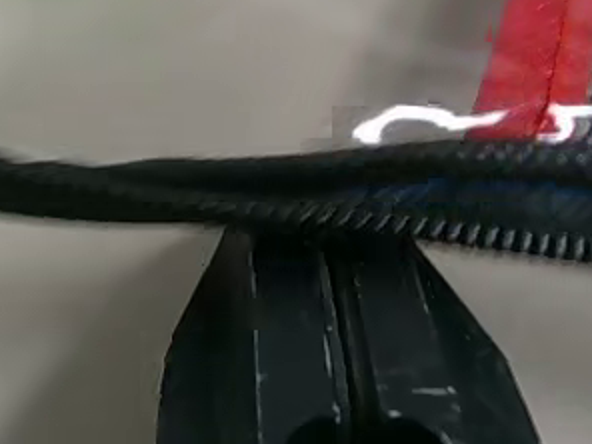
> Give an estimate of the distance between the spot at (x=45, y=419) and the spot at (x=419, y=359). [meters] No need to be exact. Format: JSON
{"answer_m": 0.05}
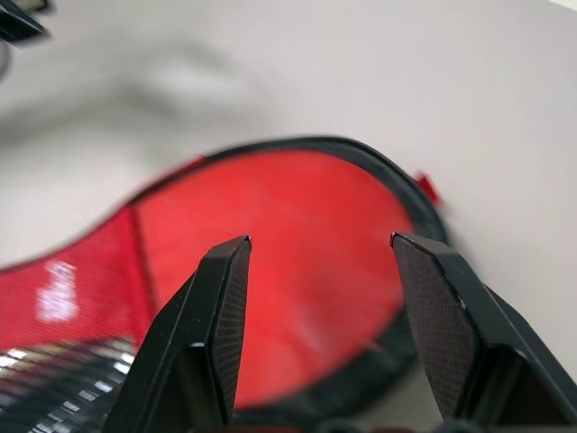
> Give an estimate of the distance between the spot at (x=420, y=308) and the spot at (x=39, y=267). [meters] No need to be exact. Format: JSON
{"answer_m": 0.20}
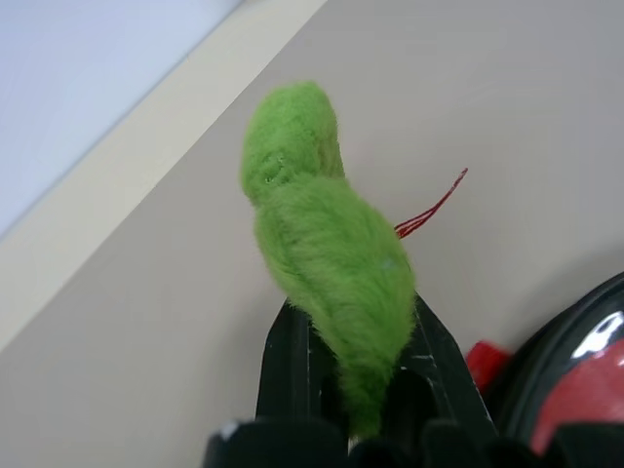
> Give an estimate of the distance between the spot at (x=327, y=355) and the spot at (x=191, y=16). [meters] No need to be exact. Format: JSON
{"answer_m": 0.55}
